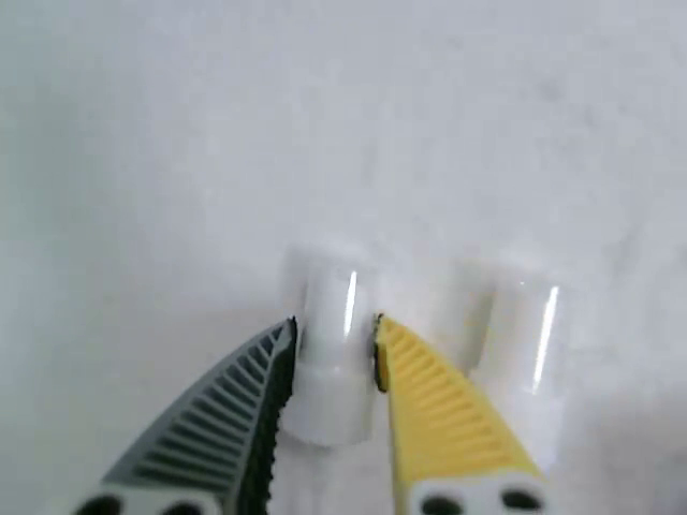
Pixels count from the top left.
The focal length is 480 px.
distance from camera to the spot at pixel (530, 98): 12 cm
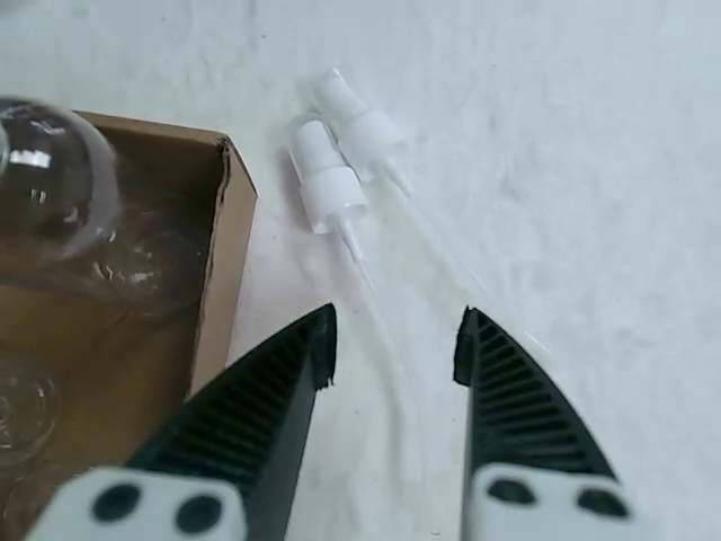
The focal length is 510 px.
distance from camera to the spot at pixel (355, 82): 22 cm
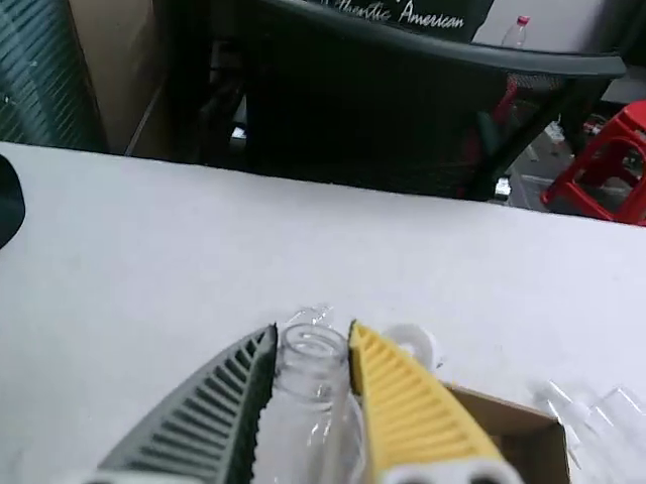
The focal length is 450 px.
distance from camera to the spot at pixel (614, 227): 61 cm
